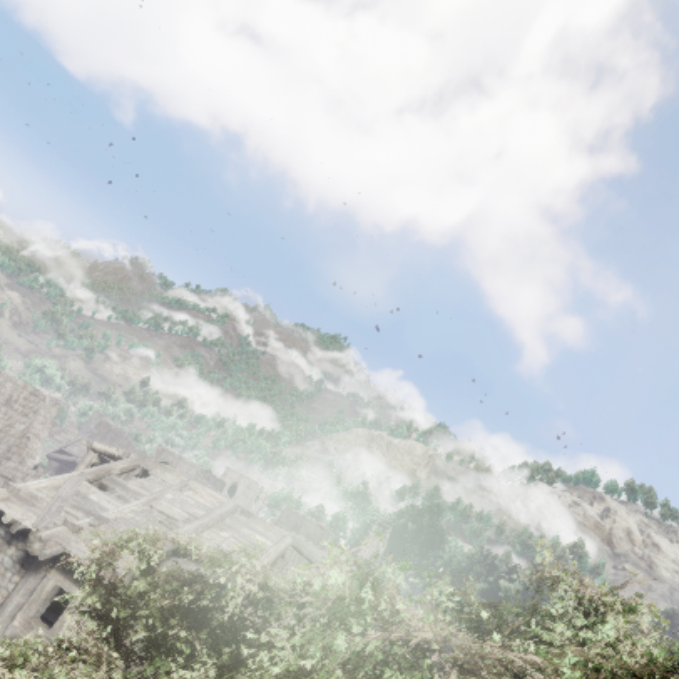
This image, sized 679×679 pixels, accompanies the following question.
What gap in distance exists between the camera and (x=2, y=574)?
15.2 meters

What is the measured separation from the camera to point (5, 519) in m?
15.6

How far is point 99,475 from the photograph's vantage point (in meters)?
19.4

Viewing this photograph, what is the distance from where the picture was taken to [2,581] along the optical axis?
1512 centimetres

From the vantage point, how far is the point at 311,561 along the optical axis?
18.7m

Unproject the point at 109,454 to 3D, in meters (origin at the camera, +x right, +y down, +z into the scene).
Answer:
(-9.18, 4.56, 21.99)

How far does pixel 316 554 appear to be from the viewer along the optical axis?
18.8 m

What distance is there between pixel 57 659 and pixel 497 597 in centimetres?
7655

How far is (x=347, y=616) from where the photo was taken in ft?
10.5

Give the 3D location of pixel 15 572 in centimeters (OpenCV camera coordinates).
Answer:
(-886, 639, 1518)

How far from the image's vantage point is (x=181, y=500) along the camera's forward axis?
1912cm

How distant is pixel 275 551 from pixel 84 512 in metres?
5.99

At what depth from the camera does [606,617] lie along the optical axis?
6.59m

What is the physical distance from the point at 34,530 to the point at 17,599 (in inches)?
68.2

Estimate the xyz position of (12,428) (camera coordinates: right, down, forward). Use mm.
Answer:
(-18686, 5066, 31610)
